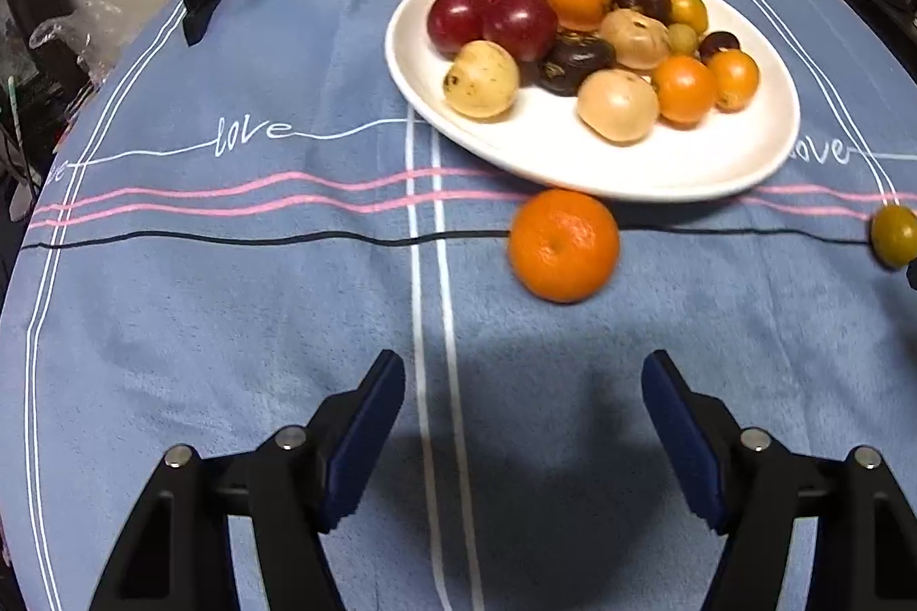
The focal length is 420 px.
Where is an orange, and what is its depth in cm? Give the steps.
Pixel: (563, 245)
Edge pixels: (550, 302), (577, 192)
Size in pixels = sqrt((577 - 550)**2 + (302 - 192)**2) = 113 px
True size ~ 4.4 cm
Depth = focal length * true size / size in pixels = 420 * 4.4 / 113 = 16.4 cm
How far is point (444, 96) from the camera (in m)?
0.209
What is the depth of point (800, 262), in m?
0.186
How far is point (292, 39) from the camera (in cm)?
25.7
